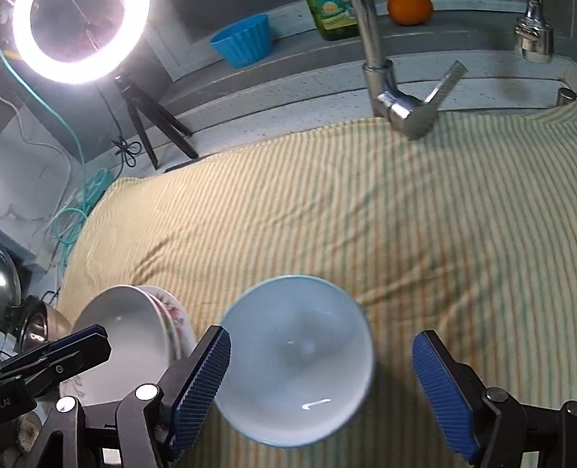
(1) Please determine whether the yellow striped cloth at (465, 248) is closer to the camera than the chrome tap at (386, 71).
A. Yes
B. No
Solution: A
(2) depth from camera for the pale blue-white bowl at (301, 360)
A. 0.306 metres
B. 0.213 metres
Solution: B
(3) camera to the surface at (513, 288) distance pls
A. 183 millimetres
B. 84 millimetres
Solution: A
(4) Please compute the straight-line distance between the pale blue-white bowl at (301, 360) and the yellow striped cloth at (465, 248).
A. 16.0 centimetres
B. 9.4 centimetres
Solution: A
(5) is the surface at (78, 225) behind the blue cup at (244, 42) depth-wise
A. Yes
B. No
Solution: A
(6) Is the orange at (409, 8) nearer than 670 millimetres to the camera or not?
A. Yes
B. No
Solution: A
